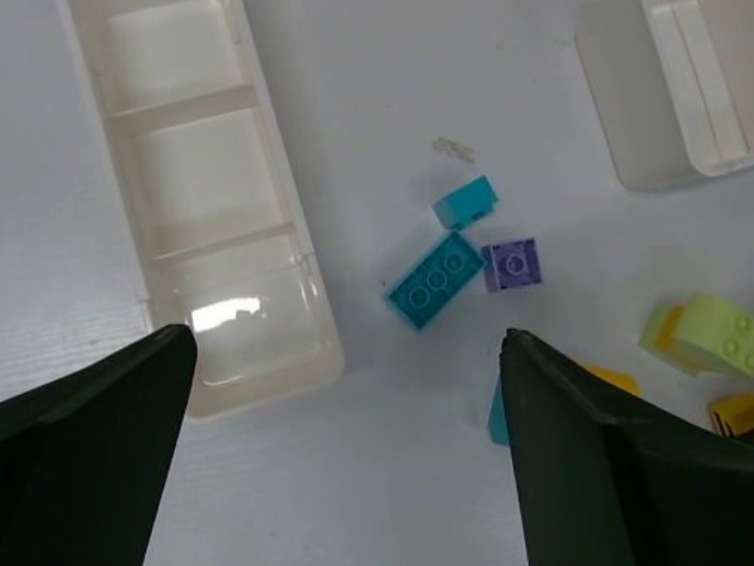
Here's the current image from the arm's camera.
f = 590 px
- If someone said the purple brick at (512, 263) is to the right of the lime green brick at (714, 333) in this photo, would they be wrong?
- yes
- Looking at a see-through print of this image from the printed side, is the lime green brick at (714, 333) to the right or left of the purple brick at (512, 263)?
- right
